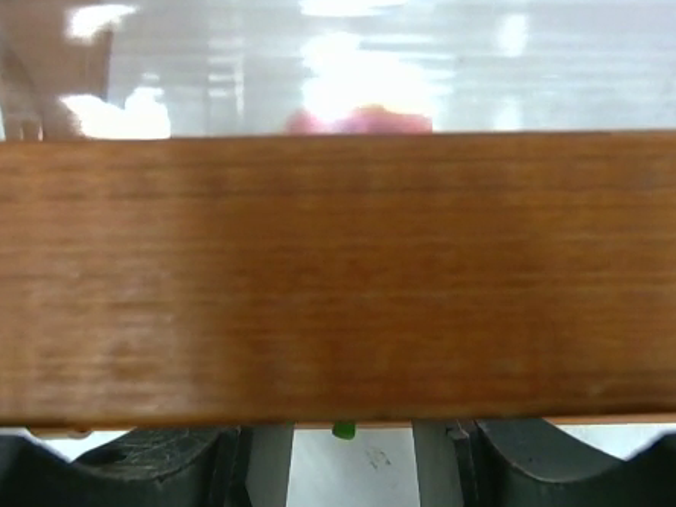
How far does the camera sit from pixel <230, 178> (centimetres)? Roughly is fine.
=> 4 cm
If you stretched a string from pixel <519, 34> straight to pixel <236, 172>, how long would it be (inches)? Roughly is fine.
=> 7 in
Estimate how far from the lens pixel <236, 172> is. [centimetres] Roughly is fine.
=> 4 cm
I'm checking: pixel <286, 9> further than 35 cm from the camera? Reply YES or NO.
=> NO
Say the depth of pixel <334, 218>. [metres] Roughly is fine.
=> 0.04 m
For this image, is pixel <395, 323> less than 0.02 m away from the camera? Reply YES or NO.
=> NO
